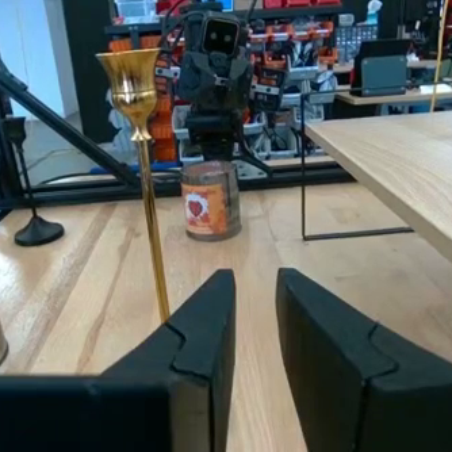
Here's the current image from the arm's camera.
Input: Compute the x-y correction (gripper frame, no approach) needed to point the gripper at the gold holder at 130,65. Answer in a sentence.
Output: It's 5.1 centimeters left and 4.7 centimeters up in the gripper's frame.
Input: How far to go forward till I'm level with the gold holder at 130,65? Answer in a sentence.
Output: Along the tool axis, the gold holder at 130,65 sits beyond the tool tip by 13.1 centimeters.
